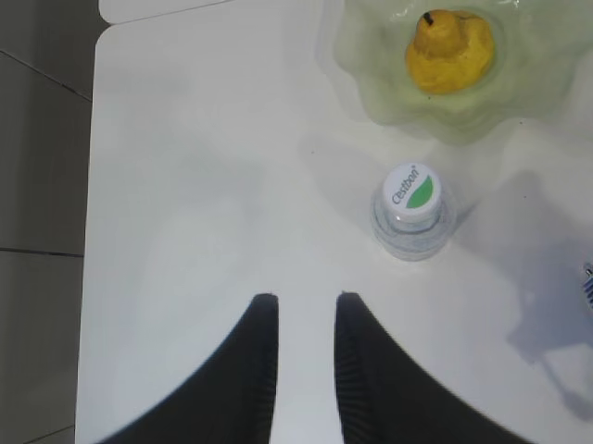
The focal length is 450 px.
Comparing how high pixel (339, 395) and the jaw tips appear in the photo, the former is lower.
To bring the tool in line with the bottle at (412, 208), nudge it right.
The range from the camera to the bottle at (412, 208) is 252 mm.
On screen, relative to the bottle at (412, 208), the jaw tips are lower.
